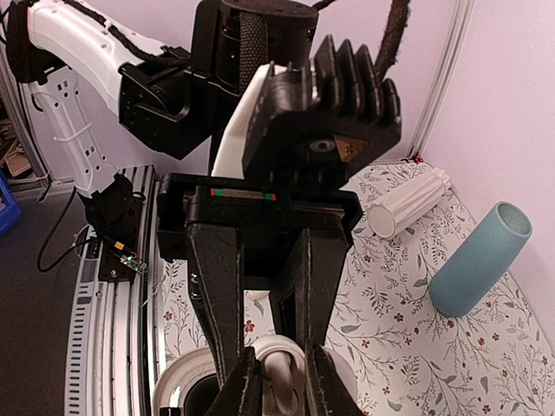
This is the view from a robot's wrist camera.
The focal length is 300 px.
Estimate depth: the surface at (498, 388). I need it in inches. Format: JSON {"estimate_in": 13}
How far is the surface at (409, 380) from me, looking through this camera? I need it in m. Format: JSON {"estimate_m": 0.37}
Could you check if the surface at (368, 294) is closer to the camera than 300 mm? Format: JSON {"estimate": false}
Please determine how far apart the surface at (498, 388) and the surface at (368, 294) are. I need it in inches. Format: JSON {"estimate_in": 12}
